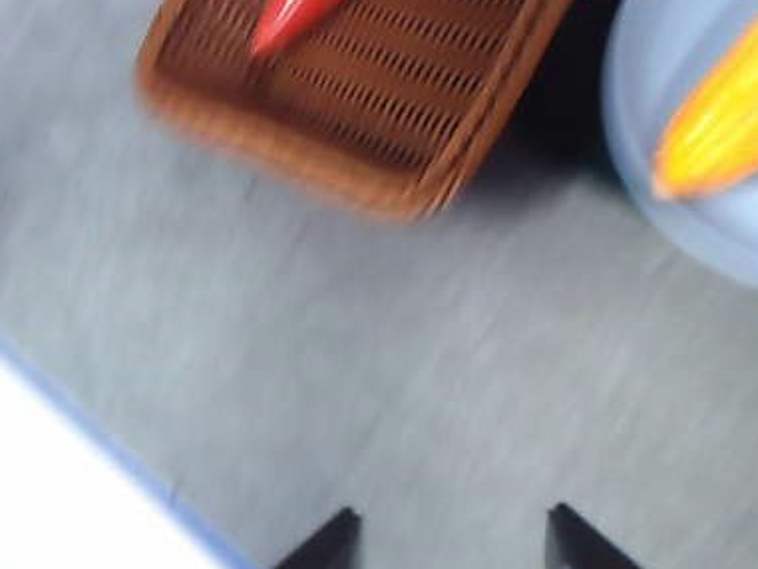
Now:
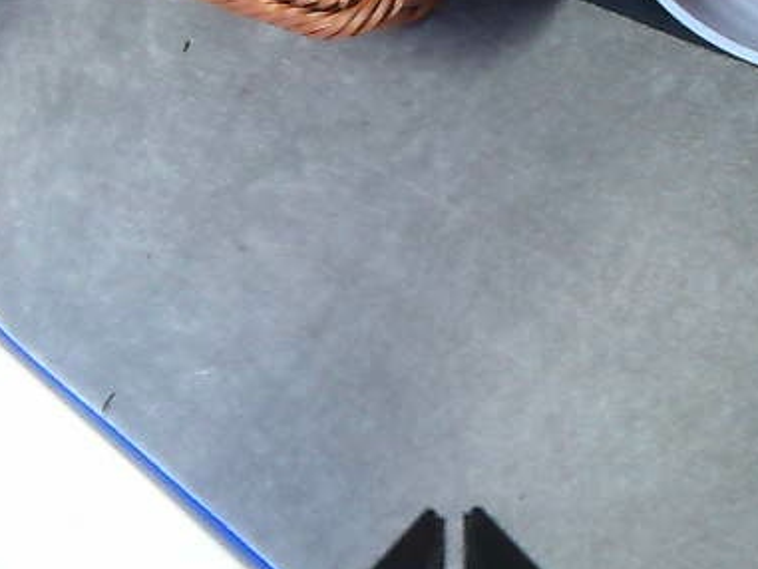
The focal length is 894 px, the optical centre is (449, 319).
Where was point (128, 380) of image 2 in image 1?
[196, 468]
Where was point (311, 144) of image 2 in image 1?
[361, 282]
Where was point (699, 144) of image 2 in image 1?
[678, 311]
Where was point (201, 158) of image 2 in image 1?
[265, 285]
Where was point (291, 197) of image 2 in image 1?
[343, 325]
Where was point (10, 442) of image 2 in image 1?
[87, 520]
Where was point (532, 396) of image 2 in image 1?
[543, 504]
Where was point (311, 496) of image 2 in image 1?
out of view
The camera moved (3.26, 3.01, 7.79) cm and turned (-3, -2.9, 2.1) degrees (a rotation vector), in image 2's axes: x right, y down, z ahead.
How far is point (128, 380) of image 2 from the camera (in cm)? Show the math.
Same point in image 1: (196, 468)
Lens distortion: small
Without the rotation = (196, 468) rotated by (3, 2.9, -2.1) degrees = (251, 427)
Disparity in x = 251 − 128 = 123 px
Pixels from centre = 251 − 449 = -198 px
Depth = (focal length × move right − pixels from centre × move ahead) / disparity = (894 × 3.26 − (-198) × 7.79) / 123 = (2914.44 − (-1542.42)) / 123 = 4456.86 / 123 = 36.2 cm
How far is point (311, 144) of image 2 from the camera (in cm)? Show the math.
Same point in image 1: (361, 282)
Lens distortion: small
Without the rotation = (361, 282) rotated by (3, 2.9, -2.1) degrees = (404, 238)
Disparity in y = 238 − 144 = 94 px
Pixels from centre = 238 − 319 = -81 px
Depth = (focal length × move down − pixels from centre × move ahead) / disparity = (894 × 3.01 − (-81) × 7.79) / 94 = (2690.94 − (-630.99)) / 94 = 3321.93 / 94 = 35.3 cm
